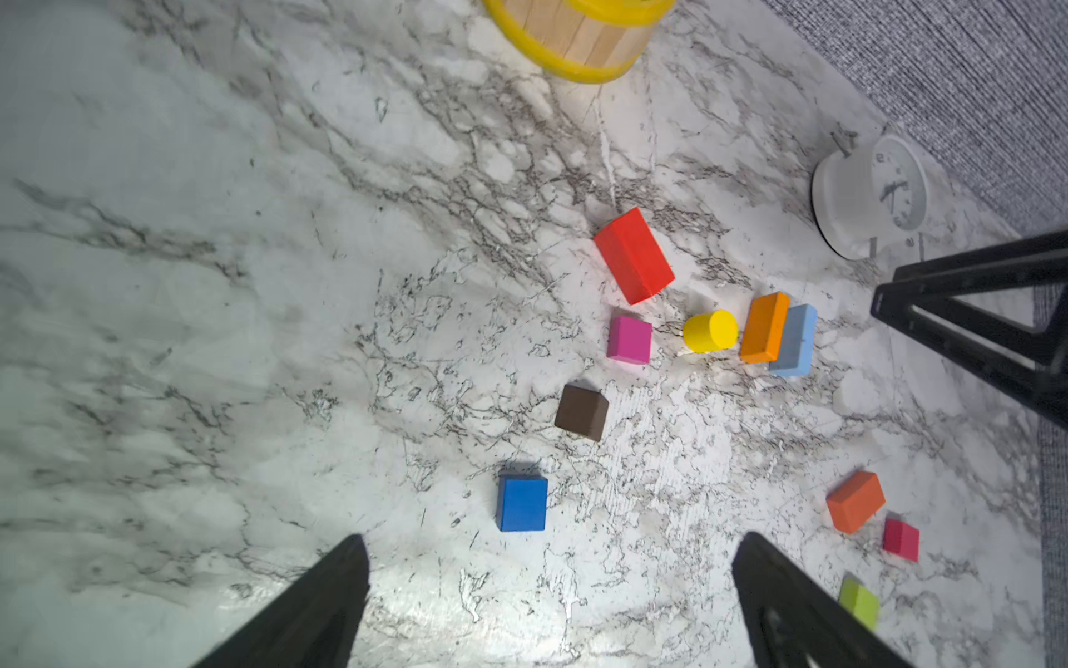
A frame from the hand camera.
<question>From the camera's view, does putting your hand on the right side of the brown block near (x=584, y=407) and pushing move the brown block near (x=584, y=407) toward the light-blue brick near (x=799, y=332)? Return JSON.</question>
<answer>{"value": "no"}</answer>
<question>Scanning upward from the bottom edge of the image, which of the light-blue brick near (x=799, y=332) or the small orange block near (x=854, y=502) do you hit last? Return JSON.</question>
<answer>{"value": "the light-blue brick"}</answer>
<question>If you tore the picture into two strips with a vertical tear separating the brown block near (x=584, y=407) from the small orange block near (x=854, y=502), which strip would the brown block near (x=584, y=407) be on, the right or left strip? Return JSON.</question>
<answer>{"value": "left"}</answer>
